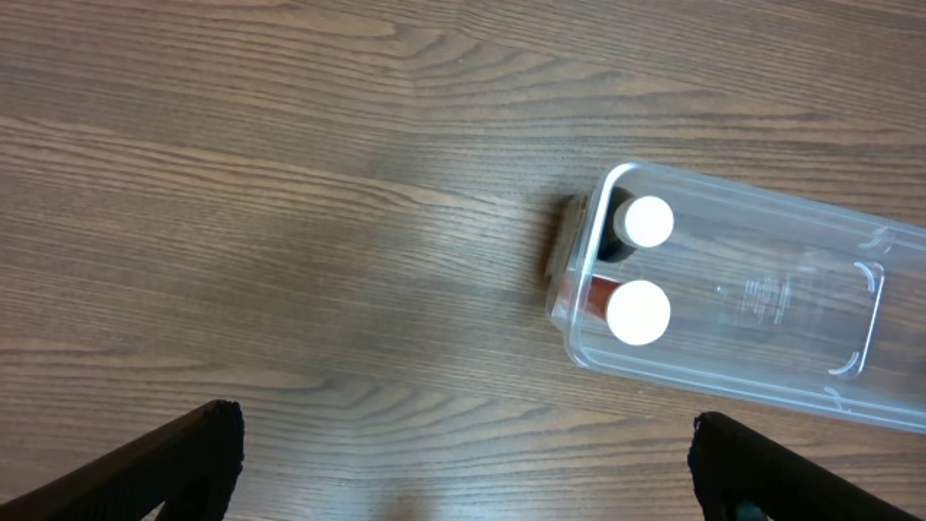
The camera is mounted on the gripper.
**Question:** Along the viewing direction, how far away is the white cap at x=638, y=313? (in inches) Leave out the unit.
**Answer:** 9.8

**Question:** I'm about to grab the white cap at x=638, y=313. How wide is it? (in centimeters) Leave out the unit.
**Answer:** 3.4

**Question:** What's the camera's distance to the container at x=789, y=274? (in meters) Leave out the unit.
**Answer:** 0.406

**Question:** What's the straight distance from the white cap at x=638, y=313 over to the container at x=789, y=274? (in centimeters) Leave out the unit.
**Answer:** 24.8

